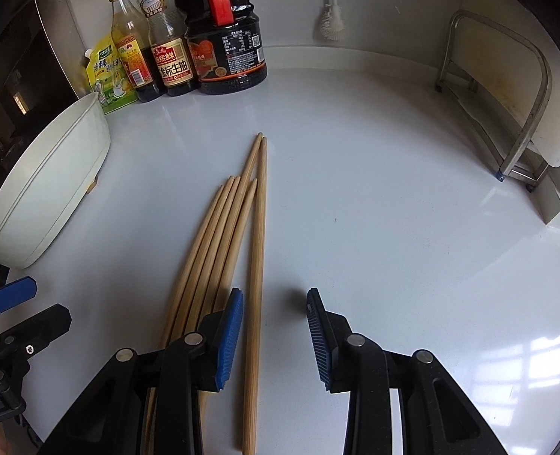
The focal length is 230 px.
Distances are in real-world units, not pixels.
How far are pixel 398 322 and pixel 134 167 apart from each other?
10.83 inches

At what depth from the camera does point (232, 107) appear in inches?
9.83

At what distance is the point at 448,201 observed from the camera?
0.509 ft

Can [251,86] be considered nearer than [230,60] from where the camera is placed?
No

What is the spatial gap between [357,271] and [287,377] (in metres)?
0.074

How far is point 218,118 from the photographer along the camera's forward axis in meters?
0.239

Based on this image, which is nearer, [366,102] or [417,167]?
[417,167]

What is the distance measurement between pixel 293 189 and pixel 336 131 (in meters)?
0.086

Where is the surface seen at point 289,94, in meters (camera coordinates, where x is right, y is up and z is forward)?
(0.013, 0.169, 0.257)

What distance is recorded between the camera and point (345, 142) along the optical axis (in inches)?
7.75

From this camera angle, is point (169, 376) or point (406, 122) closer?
point (169, 376)

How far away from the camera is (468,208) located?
0.150 meters

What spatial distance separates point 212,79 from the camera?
255 mm

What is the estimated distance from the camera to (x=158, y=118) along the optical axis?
266mm

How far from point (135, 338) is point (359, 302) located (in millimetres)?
145

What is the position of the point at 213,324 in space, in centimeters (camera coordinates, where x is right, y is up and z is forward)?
(-2.8, -4.1, 8.9)

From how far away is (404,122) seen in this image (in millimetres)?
214

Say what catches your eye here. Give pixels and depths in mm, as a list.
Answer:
- outermost chopstick (255, 288): 130 mm
